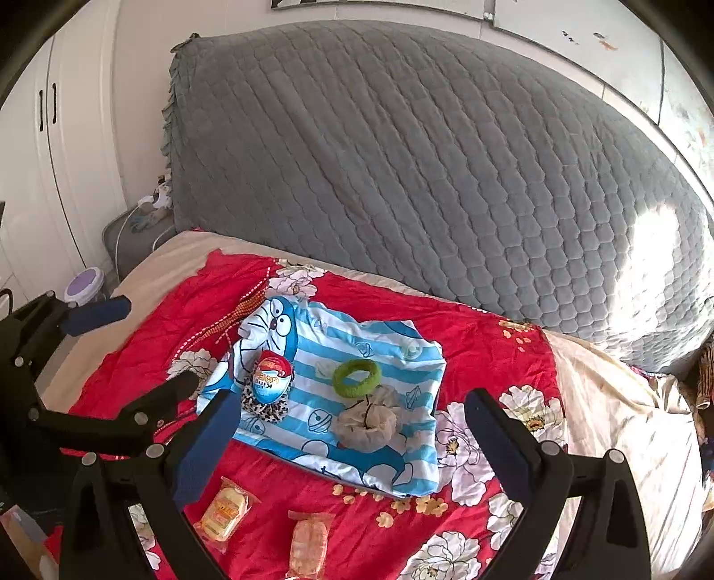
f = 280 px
Is a beige scrunchie in the frame? Answer yes or no. yes
Find a grey quilted headboard and give the pixel. column 424, row 156
Point to a yellow snack, then give the depth in cm. column 224, row 513, 24.0 cm
Where in the image can you see an orange snack? column 308, row 542
